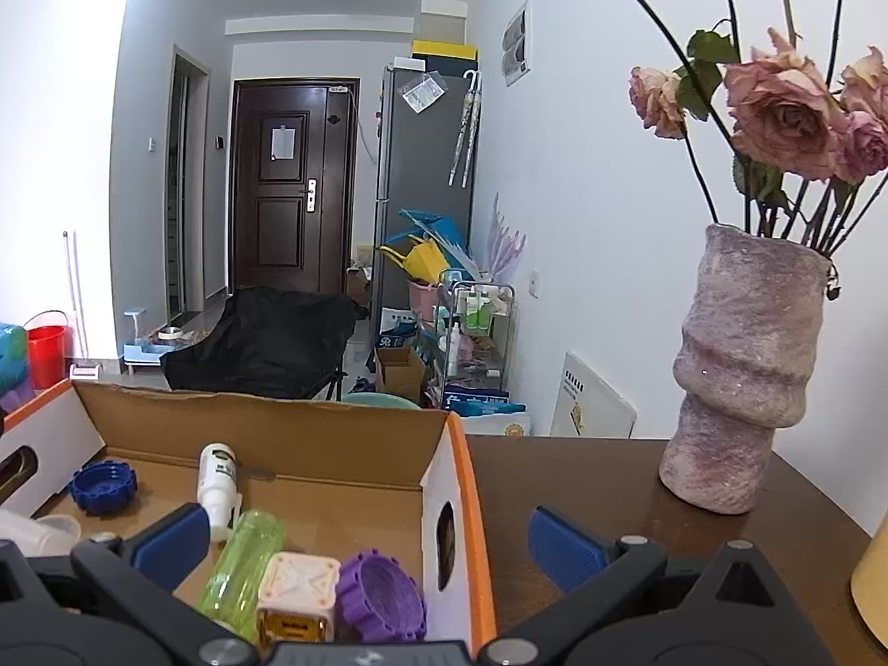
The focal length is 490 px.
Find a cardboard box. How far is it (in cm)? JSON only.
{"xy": [400, 370], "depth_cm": 214.3}
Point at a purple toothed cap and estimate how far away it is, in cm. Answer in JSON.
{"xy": [382, 602], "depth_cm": 22.8}
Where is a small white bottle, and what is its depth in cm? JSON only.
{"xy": [217, 471], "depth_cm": 33.3}
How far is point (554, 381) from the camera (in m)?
1.443
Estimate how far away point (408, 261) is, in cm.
251.5
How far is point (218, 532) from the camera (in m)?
0.294
